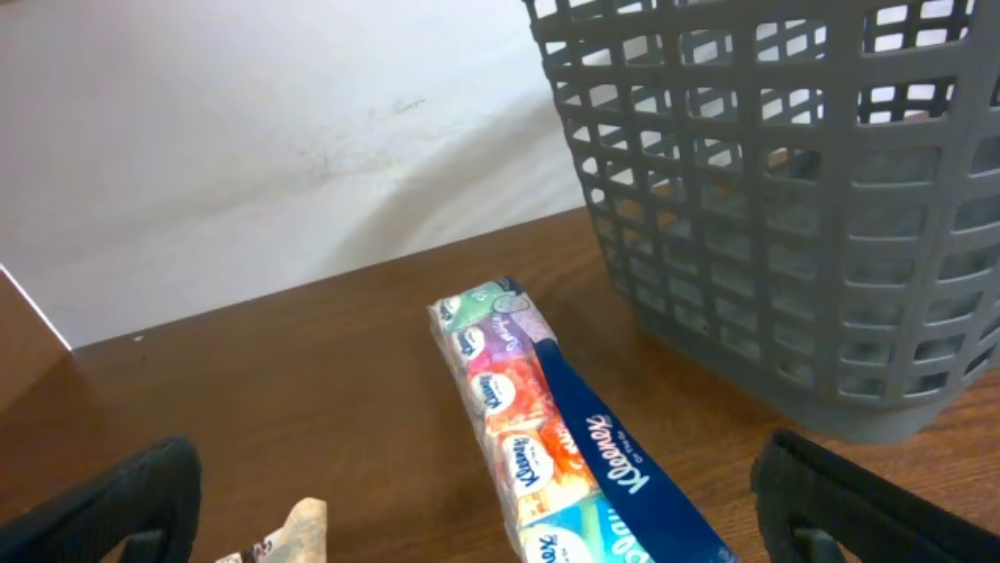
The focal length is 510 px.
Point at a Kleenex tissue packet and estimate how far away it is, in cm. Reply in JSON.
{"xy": [599, 509], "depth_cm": 21.4}
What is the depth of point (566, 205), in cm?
63.0
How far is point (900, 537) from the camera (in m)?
0.063
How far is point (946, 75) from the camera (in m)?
0.147
